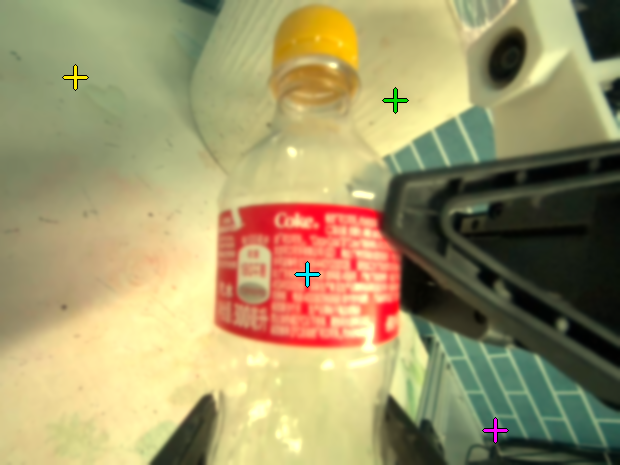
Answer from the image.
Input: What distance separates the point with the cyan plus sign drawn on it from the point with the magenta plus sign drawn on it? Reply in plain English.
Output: As the crow flies, the point with the cyan plus sign drawn on it to the point with the magenta plus sign drawn on it is 853 mm.
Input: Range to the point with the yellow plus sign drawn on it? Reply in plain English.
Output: Relative to the camera, the point with the yellow plus sign drawn on it sits at a depth of 231 mm.
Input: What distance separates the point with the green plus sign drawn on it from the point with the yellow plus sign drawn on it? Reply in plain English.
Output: The distance separating the point with the green plus sign drawn on it and the point with the yellow plus sign drawn on it is roughly 281 mm.
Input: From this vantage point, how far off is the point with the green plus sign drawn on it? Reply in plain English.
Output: The point with the green plus sign drawn on it appears at a camera distance of 231 mm.
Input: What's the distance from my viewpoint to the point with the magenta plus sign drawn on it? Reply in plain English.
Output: The camera is separated from the point with the magenta plus sign drawn on it by 629 mm.
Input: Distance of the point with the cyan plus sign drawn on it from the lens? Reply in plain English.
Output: From where the picture was taken, the point with the cyan plus sign drawn on it is about 59 mm away.
